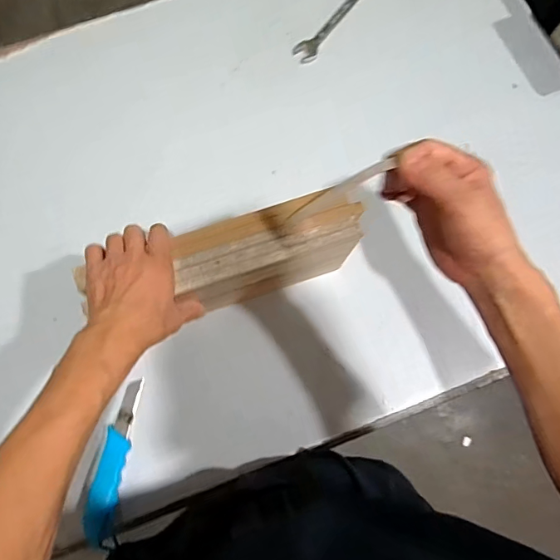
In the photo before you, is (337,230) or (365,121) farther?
(365,121)

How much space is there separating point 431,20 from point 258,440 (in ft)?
2.251

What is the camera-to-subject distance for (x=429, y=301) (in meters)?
0.630

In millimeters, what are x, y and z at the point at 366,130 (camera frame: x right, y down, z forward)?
(129, -229, 735)

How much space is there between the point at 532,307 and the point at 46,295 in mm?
544

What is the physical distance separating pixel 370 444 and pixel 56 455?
1167 millimetres

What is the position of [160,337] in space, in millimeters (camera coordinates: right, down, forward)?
(-114, 55, 423)

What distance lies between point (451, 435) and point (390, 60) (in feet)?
3.925

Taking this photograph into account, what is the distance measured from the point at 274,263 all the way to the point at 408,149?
0.176m

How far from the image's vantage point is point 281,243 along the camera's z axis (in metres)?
0.488

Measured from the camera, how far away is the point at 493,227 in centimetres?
36.6

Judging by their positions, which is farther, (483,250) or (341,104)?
(341,104)

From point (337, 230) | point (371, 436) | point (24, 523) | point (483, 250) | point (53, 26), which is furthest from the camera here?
point (53, 26)

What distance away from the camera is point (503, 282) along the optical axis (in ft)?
1.241

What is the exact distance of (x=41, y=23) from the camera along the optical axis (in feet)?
6.245

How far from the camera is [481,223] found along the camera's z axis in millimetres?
364

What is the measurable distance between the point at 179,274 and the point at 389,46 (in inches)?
20.47

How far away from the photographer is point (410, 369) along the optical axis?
1.950ft

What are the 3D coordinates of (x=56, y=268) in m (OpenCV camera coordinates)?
(-0.305, -0.014, 0.597)

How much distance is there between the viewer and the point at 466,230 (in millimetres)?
368

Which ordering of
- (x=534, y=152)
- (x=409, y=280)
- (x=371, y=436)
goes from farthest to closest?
(x=371, y=436)
(x=534, y=152)
(x=409, y=280)

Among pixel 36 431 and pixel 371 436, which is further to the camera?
pixel 371 436

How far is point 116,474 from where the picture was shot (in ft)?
1.718
